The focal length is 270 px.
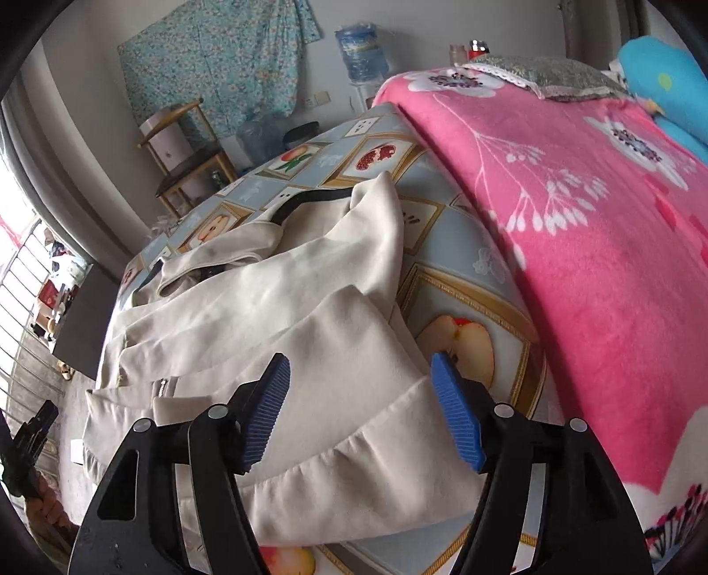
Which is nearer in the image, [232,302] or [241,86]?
[232,302]

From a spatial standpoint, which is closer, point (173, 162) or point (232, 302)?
point (232, 302)

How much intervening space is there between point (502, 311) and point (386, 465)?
0.14 meters

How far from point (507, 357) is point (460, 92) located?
0.56 m

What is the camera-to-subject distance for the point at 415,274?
22.4 cm

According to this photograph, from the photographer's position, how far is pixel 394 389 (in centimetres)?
16.2

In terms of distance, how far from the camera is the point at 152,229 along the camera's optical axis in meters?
1.35

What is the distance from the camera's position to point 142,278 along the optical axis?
435 millimetres

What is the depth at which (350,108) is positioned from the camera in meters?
1.61

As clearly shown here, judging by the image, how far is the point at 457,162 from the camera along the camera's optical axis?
0.32 meters

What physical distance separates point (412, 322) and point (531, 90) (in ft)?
2.06

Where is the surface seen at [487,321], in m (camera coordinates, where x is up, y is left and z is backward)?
(-0.025, -0.098, -0.181)

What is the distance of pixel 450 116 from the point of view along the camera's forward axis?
36.9 cm

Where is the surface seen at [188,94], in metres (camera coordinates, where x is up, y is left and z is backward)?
(1.282, 1.111, -1.205)

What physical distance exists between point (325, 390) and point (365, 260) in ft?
0.40

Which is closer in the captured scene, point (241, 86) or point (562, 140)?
point (562, 140)

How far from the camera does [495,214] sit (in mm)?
246

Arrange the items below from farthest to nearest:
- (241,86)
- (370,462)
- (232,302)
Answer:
(241,86) > (232,302) > (370,462)

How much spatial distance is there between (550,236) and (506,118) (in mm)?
289

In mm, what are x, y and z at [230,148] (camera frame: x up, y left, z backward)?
(962, 862, -1562)

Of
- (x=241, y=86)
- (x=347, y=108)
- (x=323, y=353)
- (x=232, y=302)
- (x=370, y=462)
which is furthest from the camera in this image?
(x=347, y=108)

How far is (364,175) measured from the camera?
35.3cm

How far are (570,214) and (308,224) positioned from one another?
292mm
